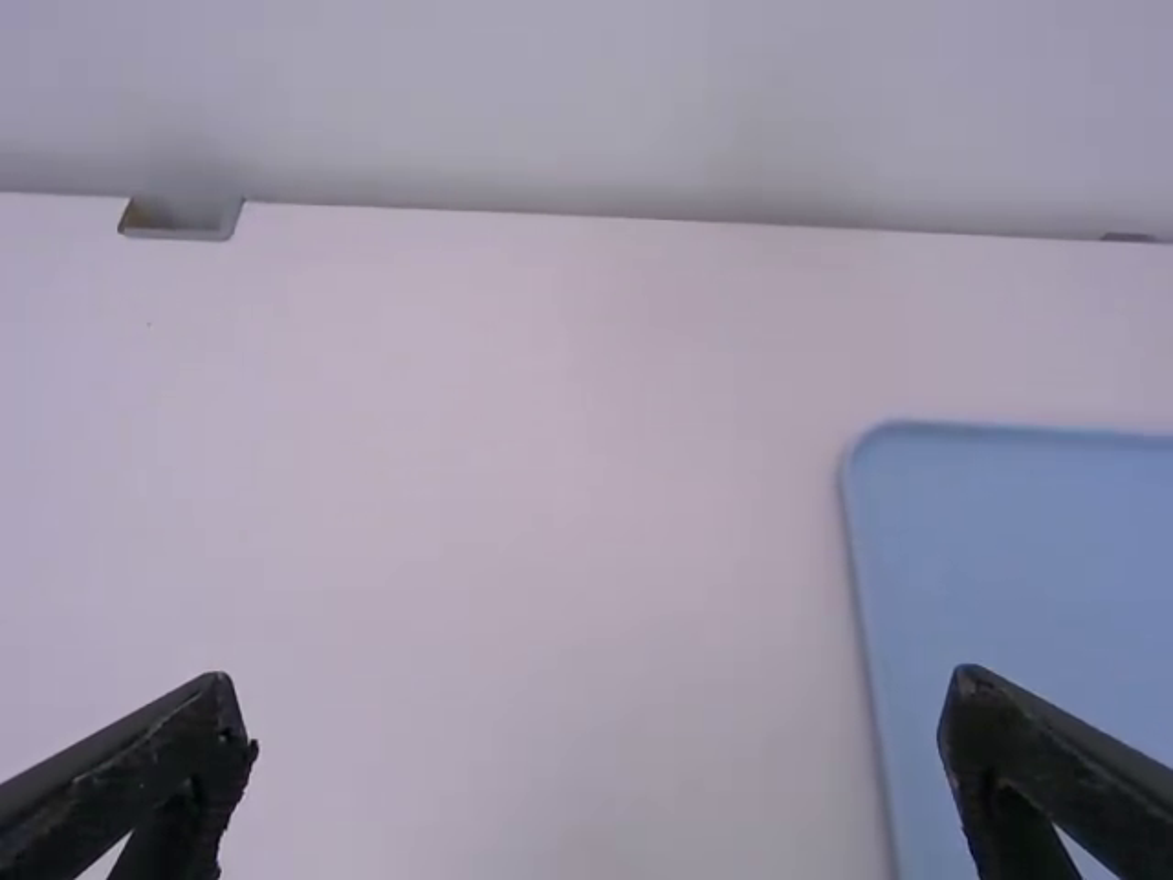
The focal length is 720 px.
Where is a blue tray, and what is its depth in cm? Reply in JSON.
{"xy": [1027, 550], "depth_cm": 32.8}
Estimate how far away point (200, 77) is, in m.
0.38
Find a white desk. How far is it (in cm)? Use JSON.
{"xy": [550, 550], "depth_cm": 32.2}
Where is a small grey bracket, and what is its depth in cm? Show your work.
Location: (180, 220)
Edge pixels: (121, 219), (237, 219)
Apparent span = 237 - 121 = 116 px
True span ≈ 6.8 cm
Distance from the camera = focal length * true span / apparent span = 720 * 6.8 / 116 = 42.2 cm
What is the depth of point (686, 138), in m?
0.40
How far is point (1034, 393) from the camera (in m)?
0.38
